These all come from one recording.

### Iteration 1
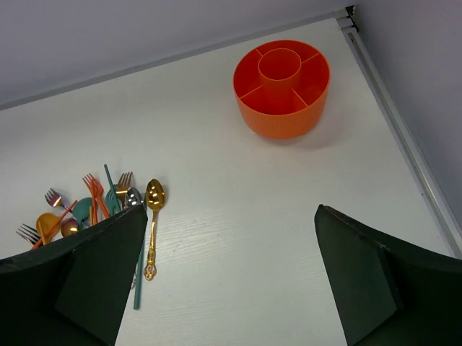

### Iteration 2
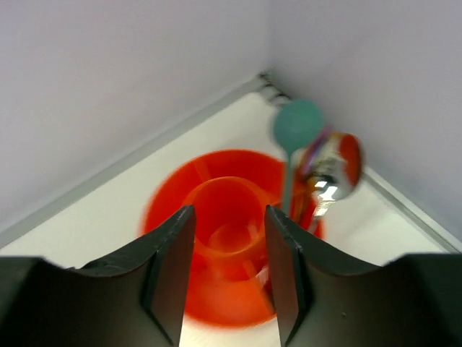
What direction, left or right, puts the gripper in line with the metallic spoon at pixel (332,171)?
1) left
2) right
2
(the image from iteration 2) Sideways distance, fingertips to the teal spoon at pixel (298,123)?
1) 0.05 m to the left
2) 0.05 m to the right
2
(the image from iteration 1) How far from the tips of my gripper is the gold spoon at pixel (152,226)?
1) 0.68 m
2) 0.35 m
2
